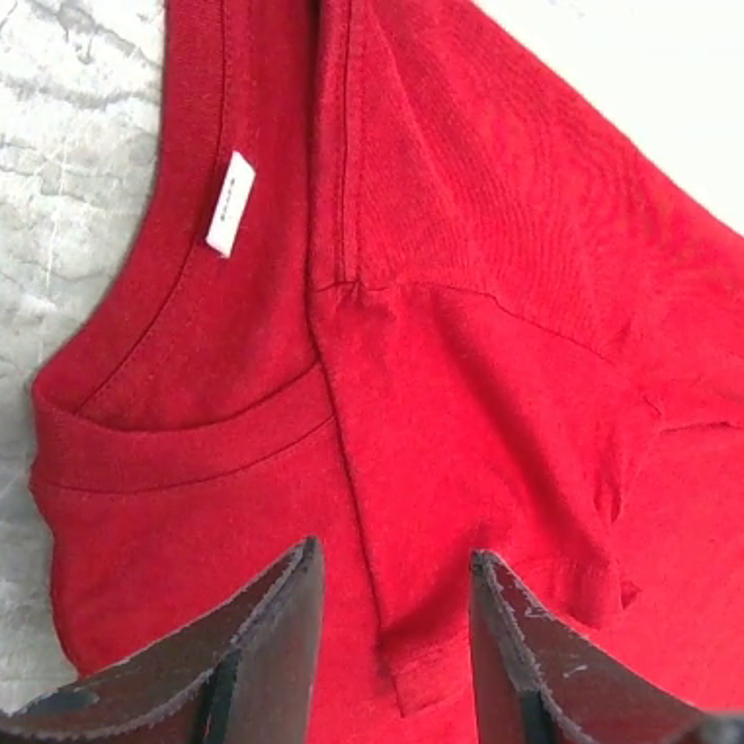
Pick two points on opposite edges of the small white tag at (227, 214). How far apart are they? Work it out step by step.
Actual span ≈ 2.8 cm
Edge pixels: (217, 250), (245, 158)
Apparent span = √((245 − 217)² + (250 − 158)²) = 96 px
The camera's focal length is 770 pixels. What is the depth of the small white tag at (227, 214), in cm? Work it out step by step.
Depth = focal length × actual span / apparent span = 770 × 2.8 / 96 = 22.5 cm
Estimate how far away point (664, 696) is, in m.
0.079
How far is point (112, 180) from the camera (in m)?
0.210
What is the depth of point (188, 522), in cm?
24.5
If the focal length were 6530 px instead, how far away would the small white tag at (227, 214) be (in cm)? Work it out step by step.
Depth = focal length × actual span / apparent span = 6530 × 2.8 / 96 = 190.5 cm
